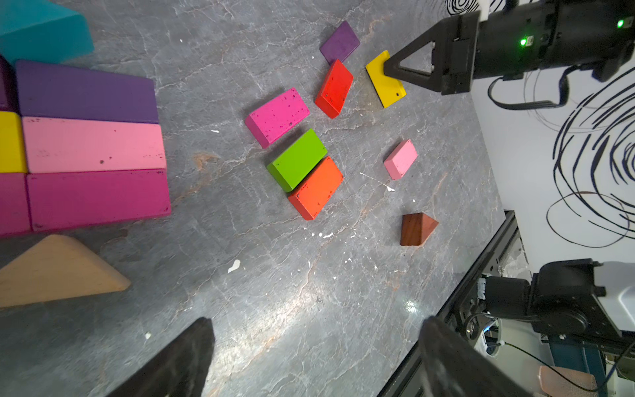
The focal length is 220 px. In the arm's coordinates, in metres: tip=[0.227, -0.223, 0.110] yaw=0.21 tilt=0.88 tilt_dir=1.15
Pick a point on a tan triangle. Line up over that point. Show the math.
Tan triangle: pixel (58, 271)
Where the gripper would land: (240, 291)
Error right in the picture ≈ -0.096 m
Error up in the picture ≈ 0.021 m
Picture right, in the arm's axes = (cos(yaw), sin(yaw)) = (cos(0.21), sin(0.21)) = (0.978, 0.208)
Picture up, in the arm's axes = (-sin(yaw), cos(yaw)) = (-0.208, 0.978)
Move = error right × picture right + error up × picture up = -0.096 × (0.978, 0.208) + 0.021 × (-0.208, 0.978) = (-0.098, 0.001) m
Goal = tip + move = (0.227, -0.223) + (-0.098, 0.001) = (0.129, -0.222) m
Length of the move = √((-0.098)² + 0.001²) = 0.098 m
Lined up before moving (within 0.02 m)? 0.098 ≥ 0.02, so no
